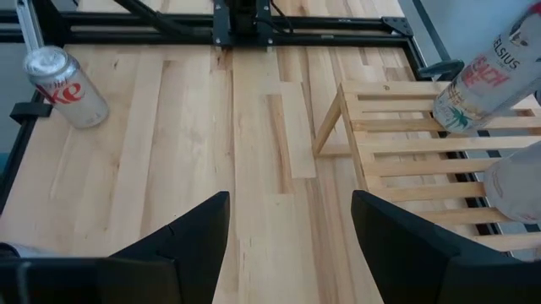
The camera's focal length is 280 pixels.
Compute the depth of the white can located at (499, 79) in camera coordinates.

Close to 9.4 in.

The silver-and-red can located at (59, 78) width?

It's about 2.6 in across.

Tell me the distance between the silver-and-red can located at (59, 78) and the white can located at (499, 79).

Around 20.0 in, point to point.

